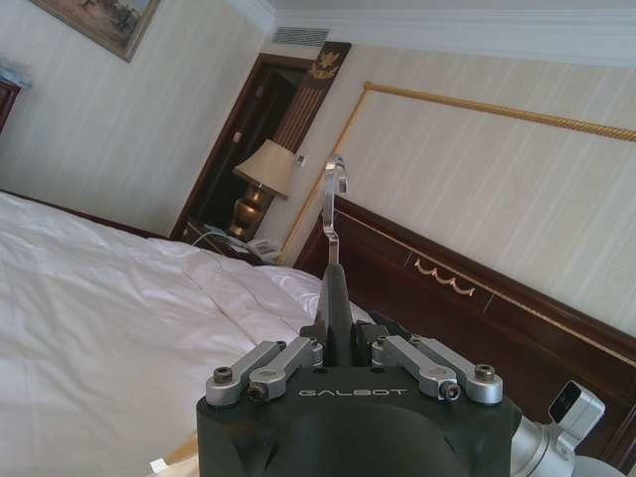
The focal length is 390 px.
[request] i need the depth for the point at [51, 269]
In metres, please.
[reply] 1.04 m
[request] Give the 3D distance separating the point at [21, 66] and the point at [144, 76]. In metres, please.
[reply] 0.83 m
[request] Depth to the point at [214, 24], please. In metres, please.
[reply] 3.41 m
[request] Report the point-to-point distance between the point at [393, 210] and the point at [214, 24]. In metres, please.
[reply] 2.44 m
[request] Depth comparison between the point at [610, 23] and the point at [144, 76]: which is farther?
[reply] the point at [144, 76]
